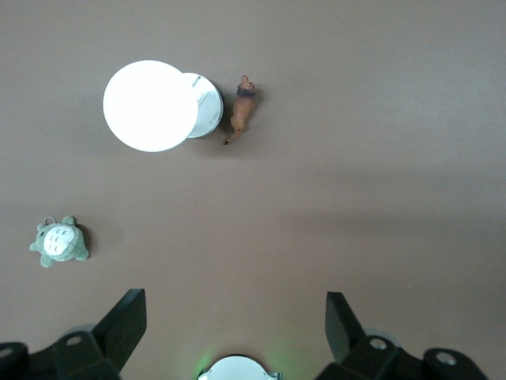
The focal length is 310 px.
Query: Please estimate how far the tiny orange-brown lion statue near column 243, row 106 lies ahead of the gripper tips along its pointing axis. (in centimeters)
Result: 39.7
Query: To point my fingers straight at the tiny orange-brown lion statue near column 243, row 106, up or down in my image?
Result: up
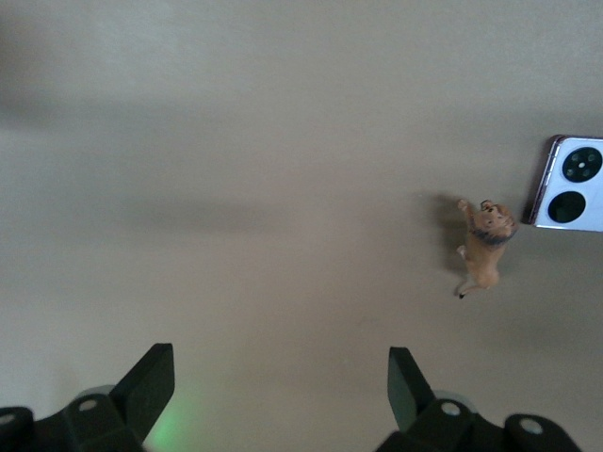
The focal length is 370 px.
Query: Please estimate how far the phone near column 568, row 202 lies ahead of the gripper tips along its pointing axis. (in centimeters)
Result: 17.6
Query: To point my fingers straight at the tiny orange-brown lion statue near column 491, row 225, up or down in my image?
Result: up
